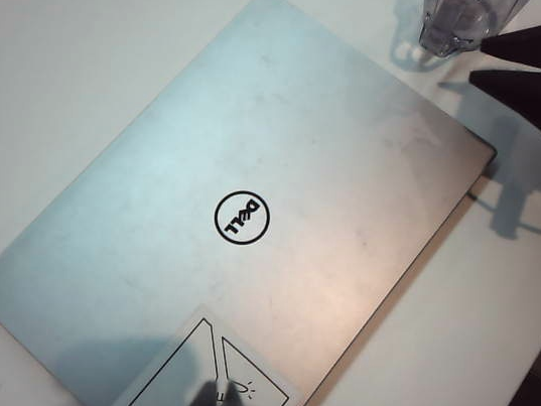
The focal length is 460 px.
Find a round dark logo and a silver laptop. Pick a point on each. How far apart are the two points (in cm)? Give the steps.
Round dark logo: at (241, 212), depth: about 33.0 cm
Silver laptop: at (228, 245), depth: about 32.4 cm
Gap across the image: about 2.5 cm
Depth gap = 33.0 - 32.4 = 0.6 cm
Distance = sqrt(gap across the image^2 + depth gap^2) = sqrt(2.5^2 + 0.6^2) = 2.6 cm
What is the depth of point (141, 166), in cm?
33.9
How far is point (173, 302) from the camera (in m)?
0.31
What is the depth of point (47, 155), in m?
0.36
